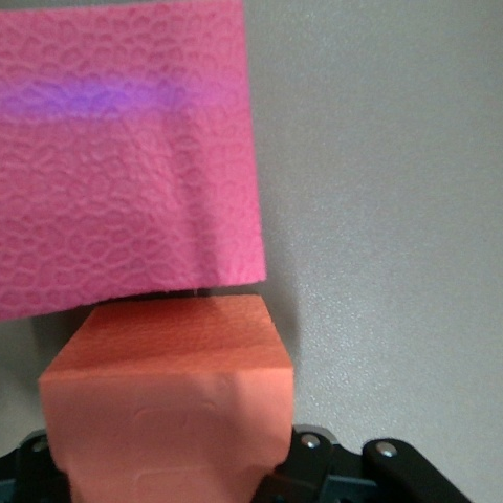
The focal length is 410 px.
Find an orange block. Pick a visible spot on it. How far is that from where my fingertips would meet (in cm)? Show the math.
Where the fingertips would meet: pixel (184, 400), depth ~ 16.4 cm
Orange block: pixel (168, 393), depth ~ 9.1 cm
Forward = object depth - fingertip depth = 9.1 - 16.4 = -7.3 cm
Right of the fingertips ~ 0.1 cm
Down from the fingertips ~ -2.8 cm
Distance = sqrt(forward**2 + right**2 + down**2) = sqrt((-7.3)**2 + 0.1**2 + (-2.8)**2) = 7.8 cm
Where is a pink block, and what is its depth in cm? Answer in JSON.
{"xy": [100, 130], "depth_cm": 7.9}
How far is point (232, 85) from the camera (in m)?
0.081
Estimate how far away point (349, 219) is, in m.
0.147
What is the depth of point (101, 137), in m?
0.079
